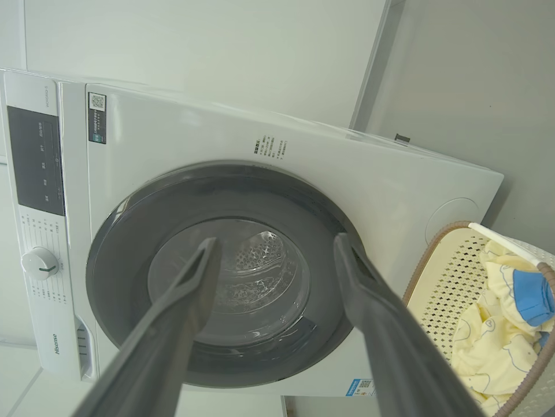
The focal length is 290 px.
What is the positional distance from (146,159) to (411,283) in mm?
500

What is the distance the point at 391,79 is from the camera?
1.02 metres

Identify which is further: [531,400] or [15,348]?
[15,348]

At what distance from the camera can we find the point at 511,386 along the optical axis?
372 millimetres

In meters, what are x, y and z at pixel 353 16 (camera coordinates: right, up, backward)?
(0.256, 0.646, -0.956)

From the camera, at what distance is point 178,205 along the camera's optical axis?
42.3 cm

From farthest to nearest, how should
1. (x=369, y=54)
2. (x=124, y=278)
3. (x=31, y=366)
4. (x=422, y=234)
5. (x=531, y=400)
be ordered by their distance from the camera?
1. (x=31, y=366)
2. (x=369, y=54)
3. (x=422, y=234)
4. (x=124, y=278)
5. (x=531, y=400)

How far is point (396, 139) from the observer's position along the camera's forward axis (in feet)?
2.99

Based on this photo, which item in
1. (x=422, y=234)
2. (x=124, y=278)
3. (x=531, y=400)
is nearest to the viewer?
(x=531, y=400)

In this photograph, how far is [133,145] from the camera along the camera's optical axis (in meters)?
0.41

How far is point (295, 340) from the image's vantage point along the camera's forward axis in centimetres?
56.9

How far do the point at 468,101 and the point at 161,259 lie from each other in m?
0.74

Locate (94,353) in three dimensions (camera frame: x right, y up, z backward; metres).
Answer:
(-0.347, -0.274, -0.542)

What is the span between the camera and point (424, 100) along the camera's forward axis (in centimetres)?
82.0

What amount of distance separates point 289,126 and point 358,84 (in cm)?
75.0

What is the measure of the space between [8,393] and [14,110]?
3.998ft

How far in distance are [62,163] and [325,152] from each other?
38.4 centimetres

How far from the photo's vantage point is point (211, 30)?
913mm

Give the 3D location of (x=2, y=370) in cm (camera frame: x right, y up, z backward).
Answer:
(-108.9, -64.1, -109.8)

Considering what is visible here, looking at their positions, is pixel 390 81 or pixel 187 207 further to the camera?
pixel 390 81

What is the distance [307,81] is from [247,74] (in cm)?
20.9

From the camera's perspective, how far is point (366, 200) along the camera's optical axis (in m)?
0.49

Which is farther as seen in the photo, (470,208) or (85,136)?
(470,208)
